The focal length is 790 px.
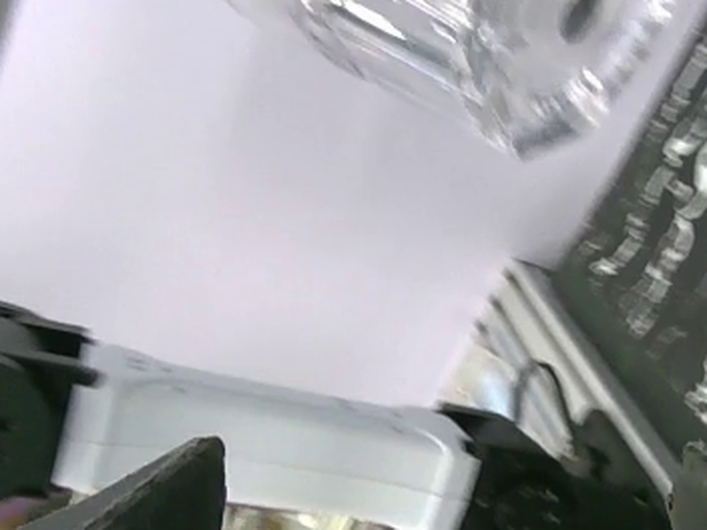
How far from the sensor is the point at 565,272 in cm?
65.1

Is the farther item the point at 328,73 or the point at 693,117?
the point at 328,73

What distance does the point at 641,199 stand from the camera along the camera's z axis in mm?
578

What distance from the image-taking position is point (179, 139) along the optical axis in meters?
0.644

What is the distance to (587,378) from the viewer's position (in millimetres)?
569

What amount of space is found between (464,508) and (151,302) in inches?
15.32

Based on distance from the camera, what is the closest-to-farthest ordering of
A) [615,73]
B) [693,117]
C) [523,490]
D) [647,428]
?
[615,73], [523,490], [647,428], [693,117]

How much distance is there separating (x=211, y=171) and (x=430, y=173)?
17.9cm

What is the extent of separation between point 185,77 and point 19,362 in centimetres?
34.5

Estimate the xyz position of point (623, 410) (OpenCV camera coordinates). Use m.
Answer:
(0.186, 0.100, 0.519)

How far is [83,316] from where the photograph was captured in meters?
0.699

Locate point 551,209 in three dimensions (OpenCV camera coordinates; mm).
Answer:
(178, -50, 703)

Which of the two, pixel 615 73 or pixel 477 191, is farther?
pixel 477 191

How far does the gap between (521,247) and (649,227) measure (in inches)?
7.02

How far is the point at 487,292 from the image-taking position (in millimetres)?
741

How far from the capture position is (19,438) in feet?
1.067

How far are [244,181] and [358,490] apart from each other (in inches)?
13.40

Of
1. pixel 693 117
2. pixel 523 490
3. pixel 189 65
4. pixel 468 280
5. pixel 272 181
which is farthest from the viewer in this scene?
pixel 468 280

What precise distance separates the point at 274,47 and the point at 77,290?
25.9 centimetres

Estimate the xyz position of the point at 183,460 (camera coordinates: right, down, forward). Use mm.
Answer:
(-28, 33, 134)

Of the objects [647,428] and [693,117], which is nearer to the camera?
[647,428]

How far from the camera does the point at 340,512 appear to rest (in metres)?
0.389

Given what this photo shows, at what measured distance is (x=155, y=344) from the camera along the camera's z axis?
0.719 m
